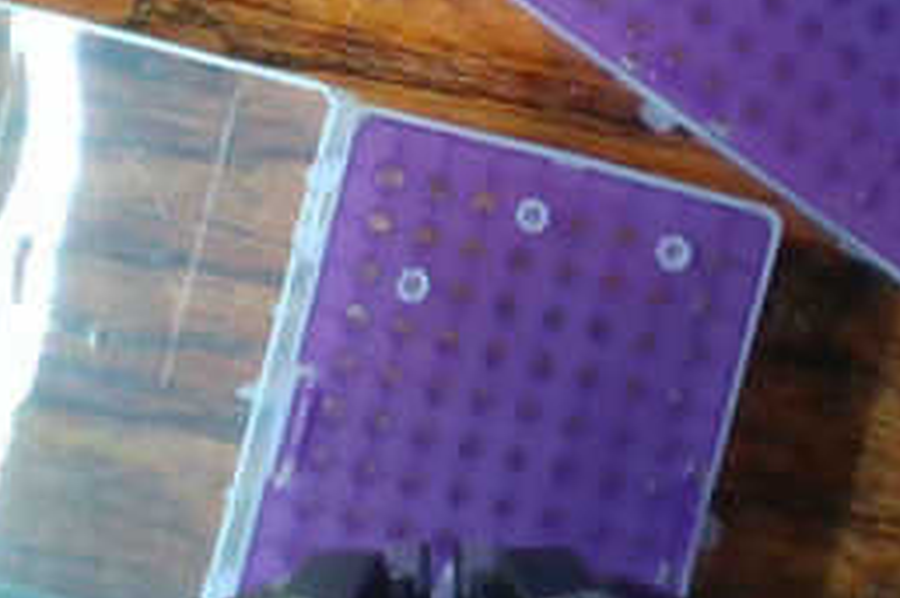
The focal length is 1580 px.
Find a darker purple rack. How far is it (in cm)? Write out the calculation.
Position in the image: (541, 285)
Edges: (304, 345), (718, 449)
Apparent span = √((718 - 304)² + (449 - 345)²) = 427 px
True span ≈ 7.8 cm
Depth = focal length · true span / apparent span = 1580 · 7.8 / 427 = 28.9 cm
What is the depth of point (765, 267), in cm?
28.9
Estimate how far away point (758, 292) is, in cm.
29.0
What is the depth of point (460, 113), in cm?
33.3
